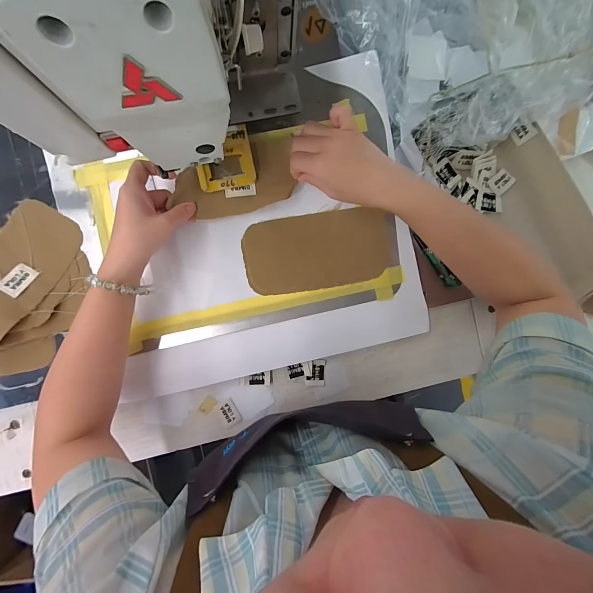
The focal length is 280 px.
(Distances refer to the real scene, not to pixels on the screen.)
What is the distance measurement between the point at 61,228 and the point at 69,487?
0.301 metres

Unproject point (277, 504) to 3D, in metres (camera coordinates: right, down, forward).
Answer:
(-0.014, 0.158, 0.216)

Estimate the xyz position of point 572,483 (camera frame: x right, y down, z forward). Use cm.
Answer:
(17.2, 11.6, 17.7)

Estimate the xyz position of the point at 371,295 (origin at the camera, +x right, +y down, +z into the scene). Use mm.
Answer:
(104, -1, 394)

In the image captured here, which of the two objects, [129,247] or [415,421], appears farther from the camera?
[129,247]

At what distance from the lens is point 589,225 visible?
0.382 meters

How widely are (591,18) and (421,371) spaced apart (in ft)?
1.723

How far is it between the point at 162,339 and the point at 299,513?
272 mm

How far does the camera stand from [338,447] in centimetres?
28.9

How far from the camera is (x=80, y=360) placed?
289mm

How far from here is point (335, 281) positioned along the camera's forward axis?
0.391 m

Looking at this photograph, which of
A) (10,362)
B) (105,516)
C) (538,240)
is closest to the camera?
(105,516)

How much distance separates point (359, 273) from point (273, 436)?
23.4 cm

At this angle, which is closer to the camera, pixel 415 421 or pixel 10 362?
pixel 415 421

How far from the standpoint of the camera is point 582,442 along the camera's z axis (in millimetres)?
192

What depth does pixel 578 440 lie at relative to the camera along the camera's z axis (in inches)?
7.64

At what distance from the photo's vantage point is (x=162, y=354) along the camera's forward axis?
0.384 m

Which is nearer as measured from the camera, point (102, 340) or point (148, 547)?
point (148, 547)

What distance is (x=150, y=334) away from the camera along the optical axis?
0.373m

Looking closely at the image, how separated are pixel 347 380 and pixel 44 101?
412 mm

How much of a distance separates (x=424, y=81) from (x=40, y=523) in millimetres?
644

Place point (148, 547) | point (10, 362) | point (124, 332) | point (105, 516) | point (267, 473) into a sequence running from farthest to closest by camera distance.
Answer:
point (10, 362)
point (124, 332)
point (267, 473)
point (105, 516)
point (148, 547)

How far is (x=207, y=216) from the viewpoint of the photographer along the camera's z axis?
14.41 inches
